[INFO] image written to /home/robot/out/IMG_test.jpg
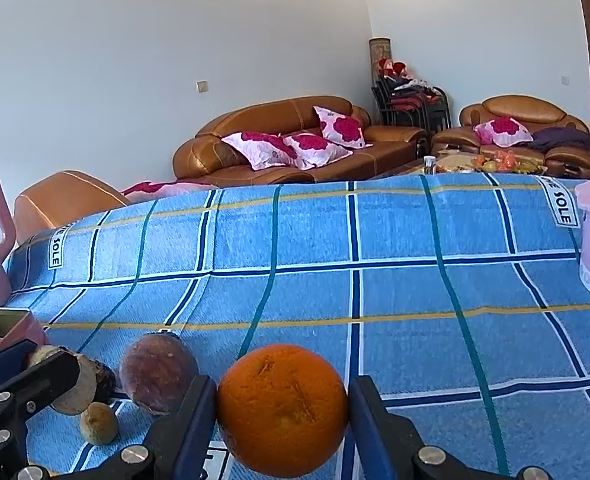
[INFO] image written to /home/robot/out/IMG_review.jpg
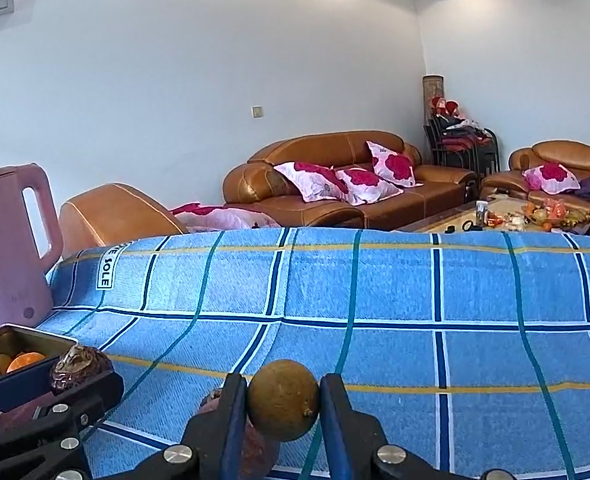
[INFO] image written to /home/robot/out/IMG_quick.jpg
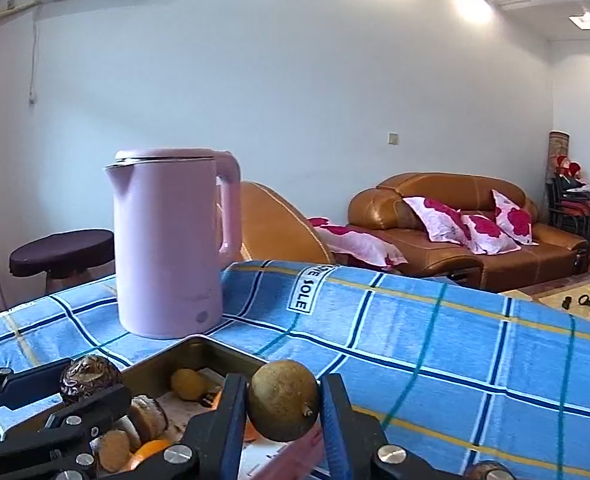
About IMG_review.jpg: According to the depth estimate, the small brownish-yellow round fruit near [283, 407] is 0.3 ft from the camera.
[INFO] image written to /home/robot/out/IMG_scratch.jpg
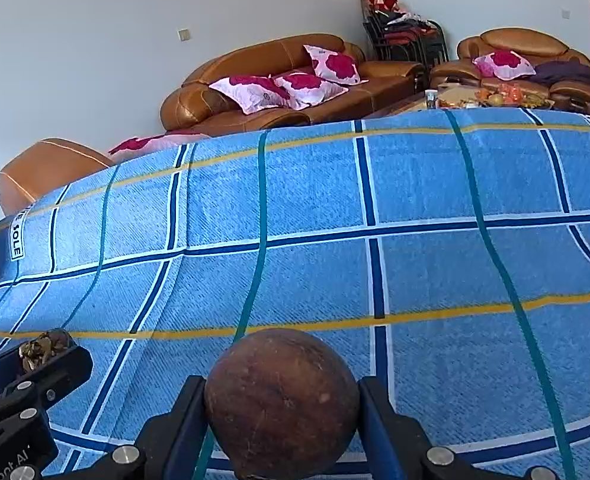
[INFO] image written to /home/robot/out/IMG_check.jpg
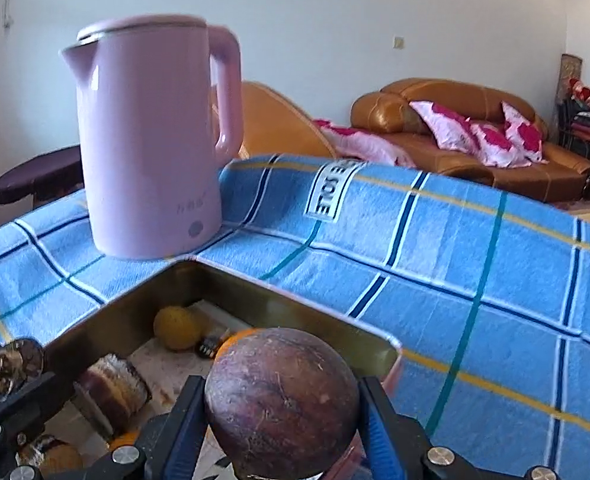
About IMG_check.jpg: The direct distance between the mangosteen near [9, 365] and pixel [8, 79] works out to 7.1 ft.
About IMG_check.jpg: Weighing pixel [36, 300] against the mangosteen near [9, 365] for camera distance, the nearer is the mangosteen near [9, 365].
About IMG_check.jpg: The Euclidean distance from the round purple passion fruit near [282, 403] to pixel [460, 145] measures 7.0 ft.
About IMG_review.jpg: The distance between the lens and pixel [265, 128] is 9.0 ft.
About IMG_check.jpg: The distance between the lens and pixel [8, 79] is 4.6 ft.
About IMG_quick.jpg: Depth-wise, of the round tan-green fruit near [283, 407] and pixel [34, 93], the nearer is the round tan-green fruit near [283, 407].
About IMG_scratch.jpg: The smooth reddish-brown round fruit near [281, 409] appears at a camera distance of 0.3 ft.
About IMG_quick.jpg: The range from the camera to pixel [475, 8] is 9.0 ft.
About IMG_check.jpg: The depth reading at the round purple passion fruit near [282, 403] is 0.3 ft.
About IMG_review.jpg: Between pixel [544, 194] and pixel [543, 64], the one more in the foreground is pixel [544, 194].
